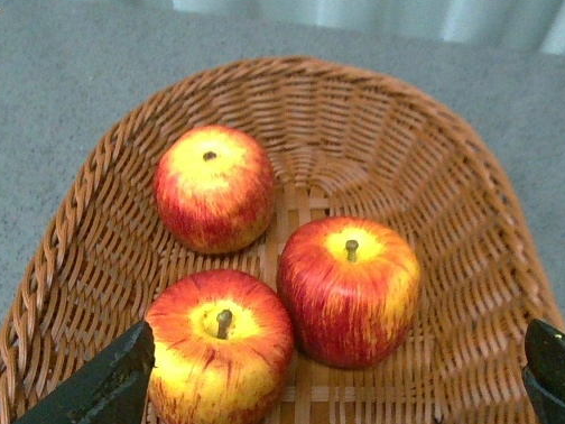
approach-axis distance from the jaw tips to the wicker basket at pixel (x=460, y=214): 158 millimeters
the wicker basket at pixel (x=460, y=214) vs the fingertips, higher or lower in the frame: higher
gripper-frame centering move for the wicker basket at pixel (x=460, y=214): 92 millimeters right / 54 millimeters down
